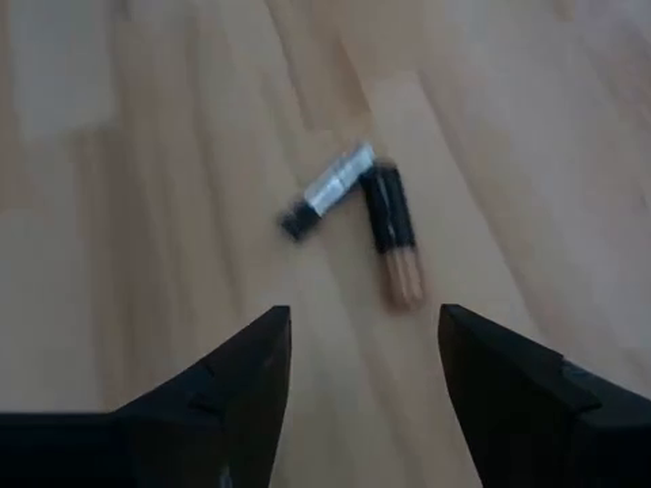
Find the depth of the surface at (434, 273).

5.9 inches.

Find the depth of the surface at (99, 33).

7.6 inches.

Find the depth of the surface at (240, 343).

3.3 inches.

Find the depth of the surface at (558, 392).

2.5 inches.

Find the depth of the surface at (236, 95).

7.0 inches.

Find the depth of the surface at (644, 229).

6.0 inches.

